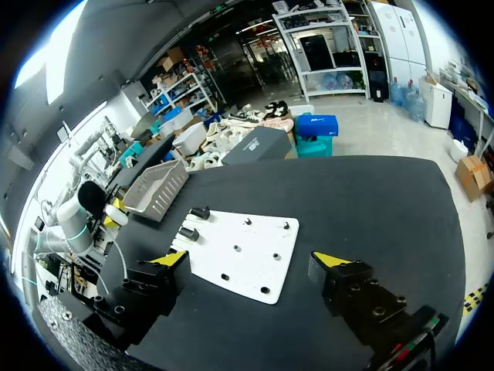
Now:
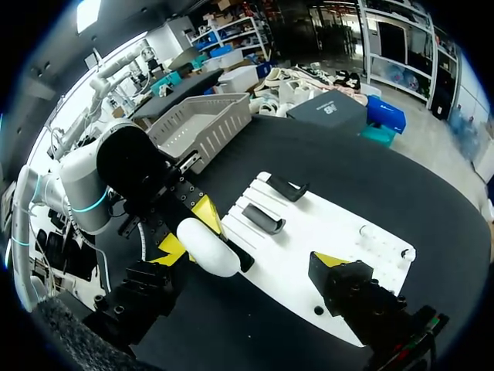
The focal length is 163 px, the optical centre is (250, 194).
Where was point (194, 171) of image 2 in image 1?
[157, 220]
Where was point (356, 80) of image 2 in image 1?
[283, 107]
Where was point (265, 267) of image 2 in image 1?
[195, 260]
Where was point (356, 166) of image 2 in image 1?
[249, 184]
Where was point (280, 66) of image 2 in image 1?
[228, 113]
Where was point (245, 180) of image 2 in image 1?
[184, 216]
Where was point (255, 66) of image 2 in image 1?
[202, 122]
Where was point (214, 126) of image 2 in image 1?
[162, 187]
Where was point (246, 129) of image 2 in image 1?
[186, 184]
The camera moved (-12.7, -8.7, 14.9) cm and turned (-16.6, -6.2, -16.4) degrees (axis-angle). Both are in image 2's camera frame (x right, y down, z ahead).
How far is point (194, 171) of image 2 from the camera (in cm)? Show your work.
Same point in image 1: (157, 220)
Lens distortion: too large to triangulate
Depth ≈ 35.3 cm
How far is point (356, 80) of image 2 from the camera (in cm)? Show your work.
Same point in image 1: (283, 107)
Lens distortion: too large to triangulate
Depth ≈ 72.5 cm
